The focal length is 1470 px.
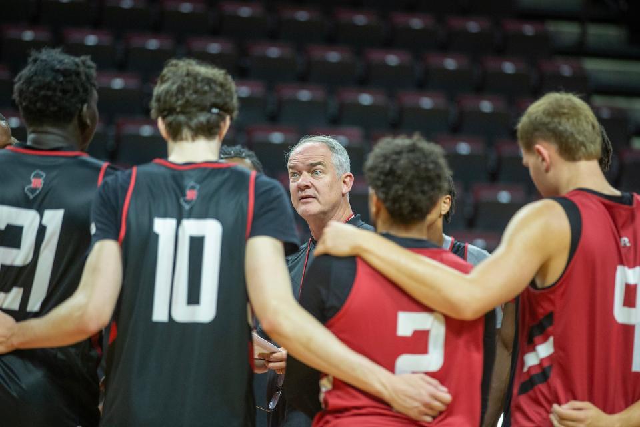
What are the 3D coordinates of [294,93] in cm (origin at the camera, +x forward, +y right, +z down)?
(1837, -32, -149)

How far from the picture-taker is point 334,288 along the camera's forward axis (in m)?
4.50

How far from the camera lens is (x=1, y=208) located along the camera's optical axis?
489 centimetres

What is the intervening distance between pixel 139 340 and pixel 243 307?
34 centimetres

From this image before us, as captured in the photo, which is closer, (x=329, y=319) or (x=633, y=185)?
(x=329, y=319)

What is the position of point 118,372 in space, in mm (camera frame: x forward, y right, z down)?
(4523, -620, 489)

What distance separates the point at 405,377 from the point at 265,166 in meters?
11.9

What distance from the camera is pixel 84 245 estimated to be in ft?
16.3

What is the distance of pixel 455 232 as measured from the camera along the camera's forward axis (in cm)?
1539

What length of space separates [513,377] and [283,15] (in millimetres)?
16821

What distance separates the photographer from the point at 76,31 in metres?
19.0

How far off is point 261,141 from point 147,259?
11573 millimetres

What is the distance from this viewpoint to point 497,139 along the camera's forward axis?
60.8 feet

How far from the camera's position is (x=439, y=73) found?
20328 mm

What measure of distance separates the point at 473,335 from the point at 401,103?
1409 cm

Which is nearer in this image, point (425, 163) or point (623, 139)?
point (425, 163)

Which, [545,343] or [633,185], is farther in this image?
[633,185]

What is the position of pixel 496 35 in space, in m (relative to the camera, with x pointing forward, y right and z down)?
(22.89, 2.74, -2.78)

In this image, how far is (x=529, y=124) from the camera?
16.5ft

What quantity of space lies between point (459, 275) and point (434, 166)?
1.20 ft

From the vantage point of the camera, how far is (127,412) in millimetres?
4445
